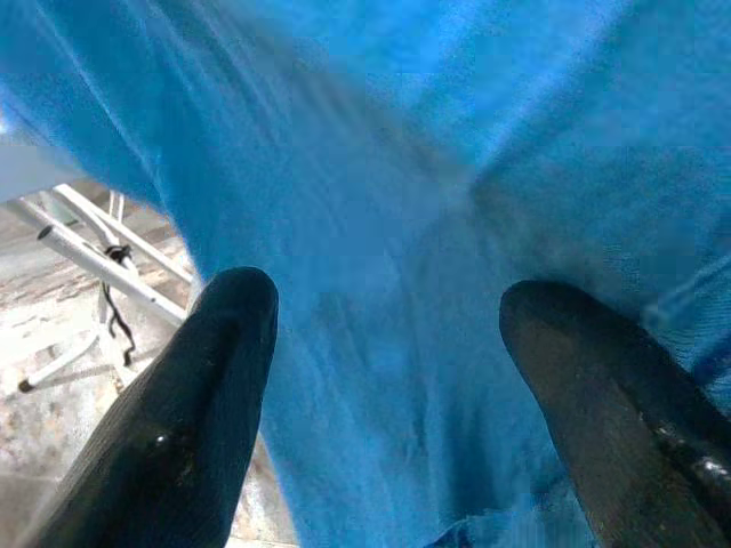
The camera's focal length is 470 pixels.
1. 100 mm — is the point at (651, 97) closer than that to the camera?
yep
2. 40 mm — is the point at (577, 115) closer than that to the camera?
nope
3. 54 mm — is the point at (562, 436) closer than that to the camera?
nope
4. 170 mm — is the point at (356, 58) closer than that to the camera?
yep
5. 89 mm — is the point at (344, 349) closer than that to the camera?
nope
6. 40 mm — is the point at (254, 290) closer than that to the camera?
nope
